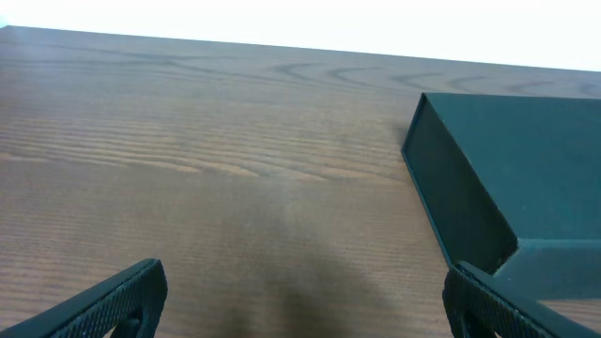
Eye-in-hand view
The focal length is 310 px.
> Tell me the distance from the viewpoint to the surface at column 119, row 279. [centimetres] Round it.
8cm
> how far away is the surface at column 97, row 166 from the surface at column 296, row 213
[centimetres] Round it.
21cm
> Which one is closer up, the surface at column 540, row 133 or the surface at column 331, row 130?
The surface at column 540, row 133
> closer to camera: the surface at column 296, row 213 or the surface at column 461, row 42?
The surface at column 296, row 213
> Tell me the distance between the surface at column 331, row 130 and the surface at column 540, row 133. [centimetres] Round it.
22cm
